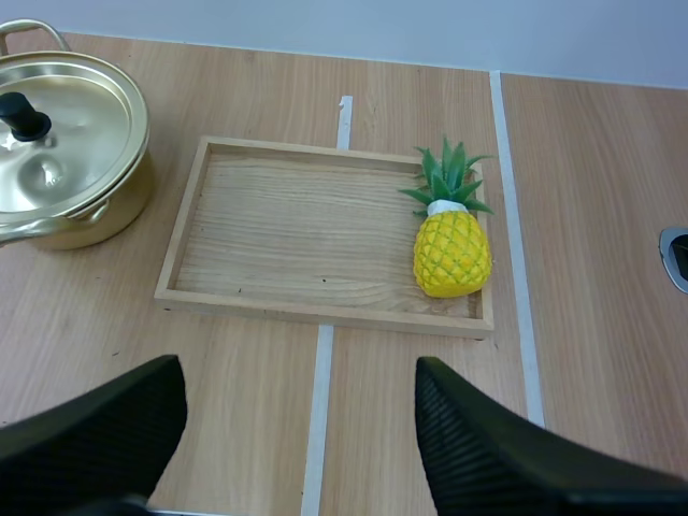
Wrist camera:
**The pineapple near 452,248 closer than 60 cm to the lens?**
Yes.

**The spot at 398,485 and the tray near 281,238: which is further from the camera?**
tray near 281,238

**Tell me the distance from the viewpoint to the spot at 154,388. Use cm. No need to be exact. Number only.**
10

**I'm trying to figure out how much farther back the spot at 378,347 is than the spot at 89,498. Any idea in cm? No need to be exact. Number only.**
26

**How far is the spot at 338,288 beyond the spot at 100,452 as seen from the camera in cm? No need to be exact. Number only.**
26

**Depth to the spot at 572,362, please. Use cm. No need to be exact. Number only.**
34

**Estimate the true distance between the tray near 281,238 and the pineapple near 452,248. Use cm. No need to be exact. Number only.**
15

